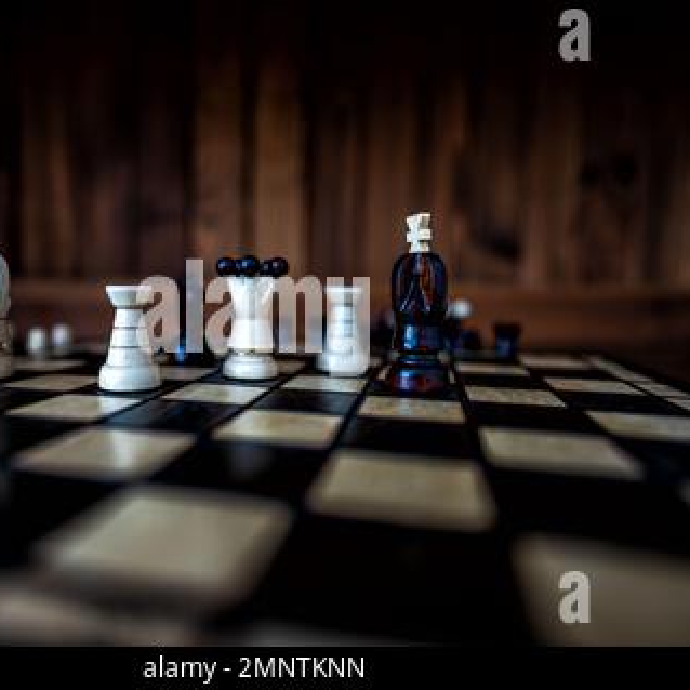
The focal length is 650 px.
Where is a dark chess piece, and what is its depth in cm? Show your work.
Location: (418, 314)
Edge pixels: (418, 394), (420, 215)
Size in the image = √((420 − 418)² + (394 − 215)²) = 179 px
Physical size ≈ 8.3 cm
Depth = focal length × physical size / size in the image = 650 × 8.3 / 179 = 30.1 cm
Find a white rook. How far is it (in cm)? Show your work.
Location: (130, 342)
Edge pixels: (128, 390), (130, 286)
Size in the image = √((130 − 128)² + (390 − 286)²) = 104 px
Physical size ≈ 4.8 cm
Depth = focal length × physical size / size in the image = 650 × 4.8 / 104 = 30.0 cm
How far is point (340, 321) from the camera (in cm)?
33.7
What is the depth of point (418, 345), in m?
0.303
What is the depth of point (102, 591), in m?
0.139
